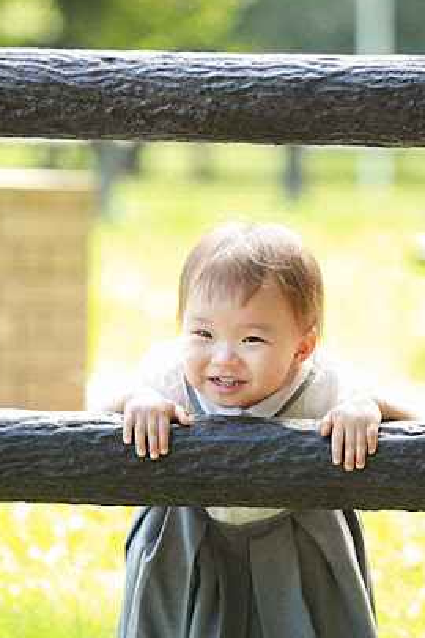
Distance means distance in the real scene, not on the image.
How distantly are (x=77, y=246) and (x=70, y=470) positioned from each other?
603 centimetres

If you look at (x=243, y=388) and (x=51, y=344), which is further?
(x=51, y=344)

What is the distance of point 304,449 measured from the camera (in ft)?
13.0

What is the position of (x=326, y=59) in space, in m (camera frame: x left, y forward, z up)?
(-0.19, 3.96, 0.42)

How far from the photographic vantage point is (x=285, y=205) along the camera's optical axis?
31437 millimetres

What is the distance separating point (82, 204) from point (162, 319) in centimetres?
500

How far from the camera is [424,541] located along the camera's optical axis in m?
7.26

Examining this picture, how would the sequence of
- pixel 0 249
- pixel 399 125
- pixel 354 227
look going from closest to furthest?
pixel 399 125
pixel 0 249
pixel 354 227

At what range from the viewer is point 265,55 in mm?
3950

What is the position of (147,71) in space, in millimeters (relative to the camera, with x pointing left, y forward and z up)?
(106, 3940, 402)

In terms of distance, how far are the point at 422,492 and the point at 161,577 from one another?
35.0 inches

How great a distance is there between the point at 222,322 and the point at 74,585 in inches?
91.8

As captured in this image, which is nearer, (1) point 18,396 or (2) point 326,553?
(2) point 326,553

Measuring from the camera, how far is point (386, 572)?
6765 millimetres

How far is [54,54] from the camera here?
398 cm

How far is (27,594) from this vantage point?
633 cm

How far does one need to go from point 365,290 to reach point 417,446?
1276 cm

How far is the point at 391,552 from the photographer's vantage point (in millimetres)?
7037

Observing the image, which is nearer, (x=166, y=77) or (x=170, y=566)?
(x=166, y=77)

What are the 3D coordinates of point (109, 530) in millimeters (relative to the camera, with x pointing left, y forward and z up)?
(313, 7356, -641)

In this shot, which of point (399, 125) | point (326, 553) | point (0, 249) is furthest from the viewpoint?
point (0, 249)

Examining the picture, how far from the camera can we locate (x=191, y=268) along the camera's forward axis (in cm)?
445

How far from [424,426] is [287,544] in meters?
0.68
